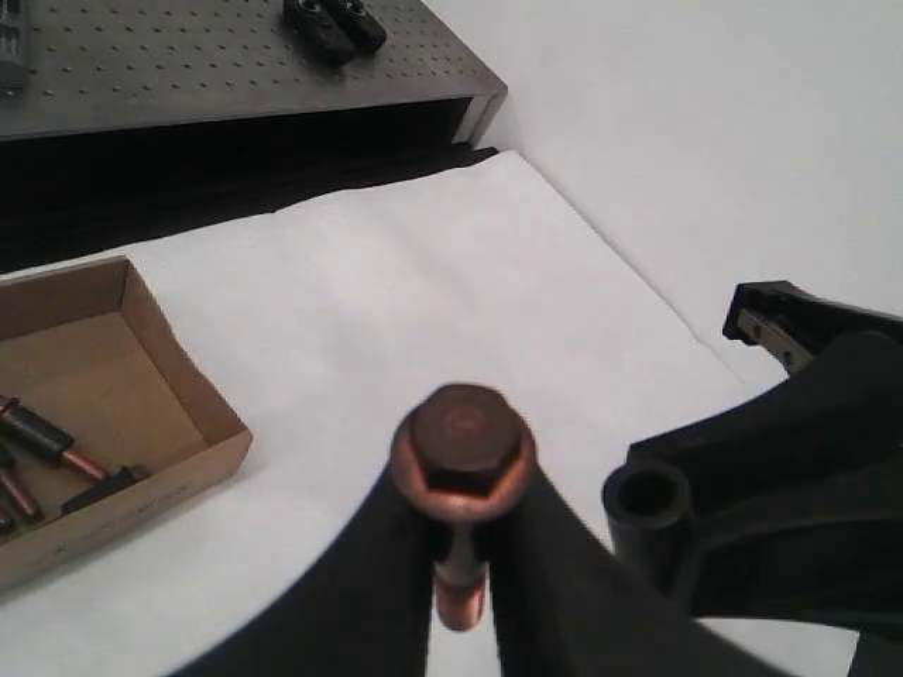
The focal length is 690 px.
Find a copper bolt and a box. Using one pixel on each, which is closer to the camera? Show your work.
Copper bolt: at (462, 464), depth ≈ 8.3 cm
Box: at (92, 358), depth ≈ 44.7 cm
Compare the depths: 8.3 < 44.7
Closer to the camera: copper bolt
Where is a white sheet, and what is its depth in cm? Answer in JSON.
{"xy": [330, 309], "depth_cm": 57.3}
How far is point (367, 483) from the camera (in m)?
0.484
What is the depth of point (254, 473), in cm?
45.1
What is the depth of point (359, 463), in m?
0.491
